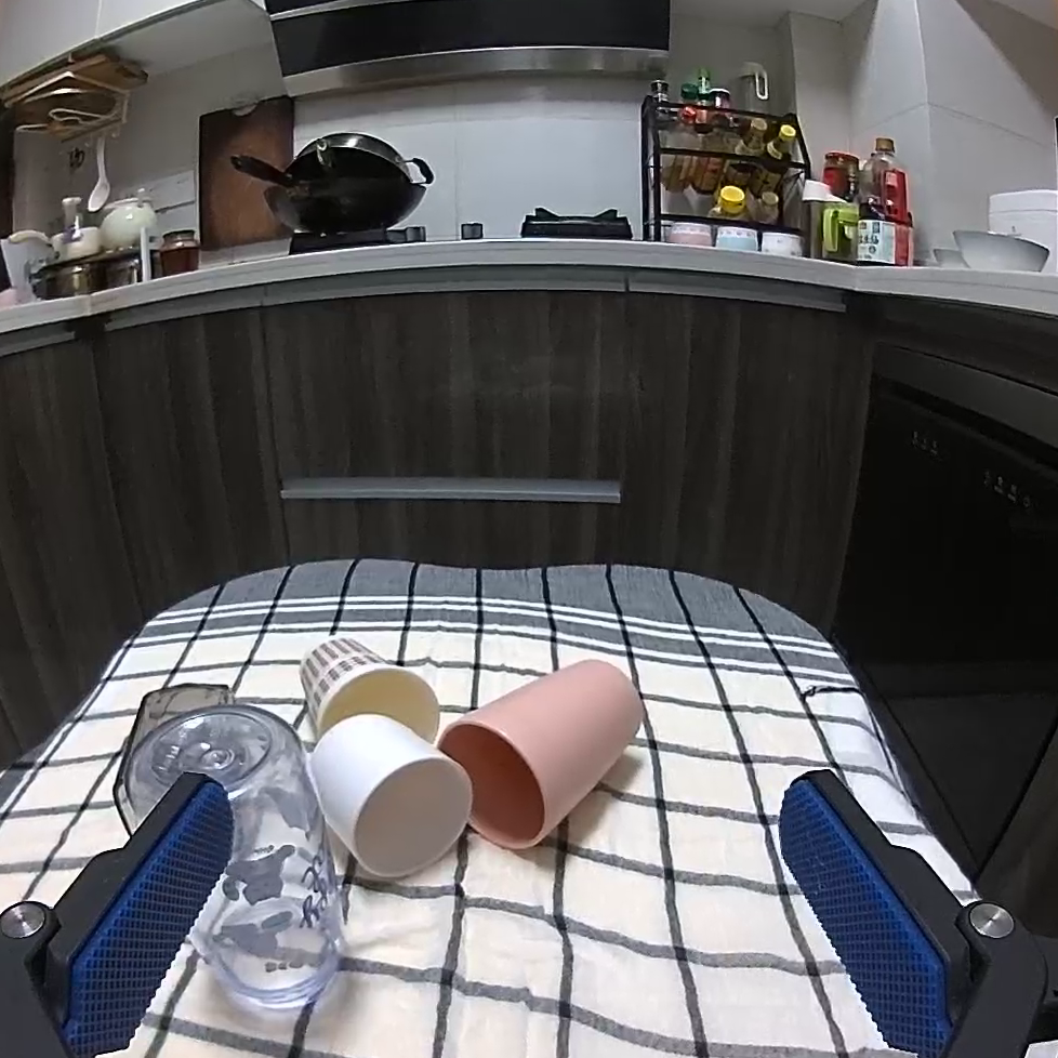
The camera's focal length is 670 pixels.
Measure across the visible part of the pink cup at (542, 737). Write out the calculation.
Real size ≈ 6.6 cm
Endpoints: (517, 689), (578, 804)
Size in the image = sqrt((578 - 517)^2 + (804 - 689)^2) = 130 px
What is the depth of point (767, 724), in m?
0.41
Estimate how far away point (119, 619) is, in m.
1.20
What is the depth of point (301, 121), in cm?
129.7
